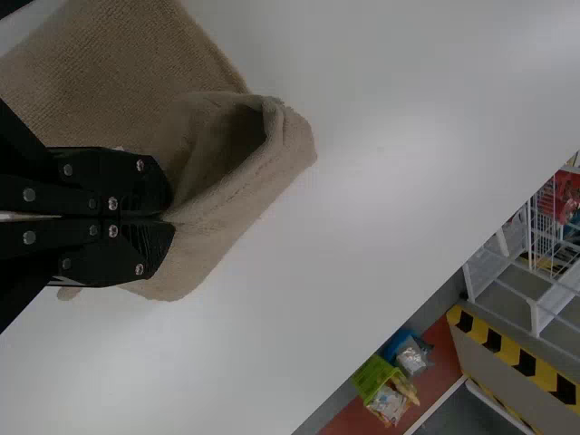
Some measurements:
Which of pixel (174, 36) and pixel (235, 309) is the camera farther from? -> pixel (235, 309)
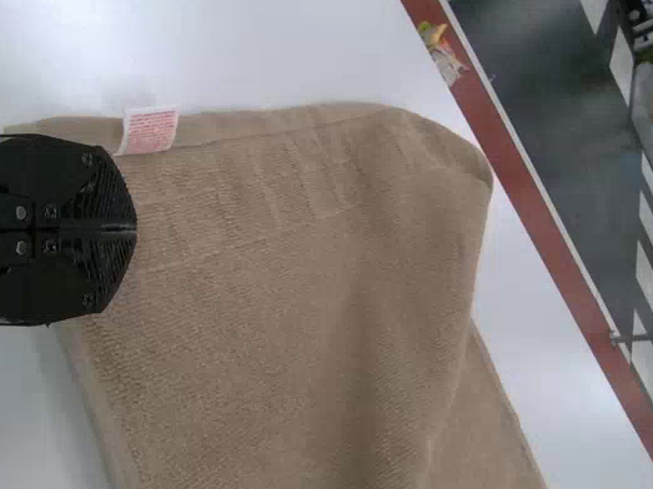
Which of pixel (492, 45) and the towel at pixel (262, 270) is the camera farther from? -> pixel (492, 45)
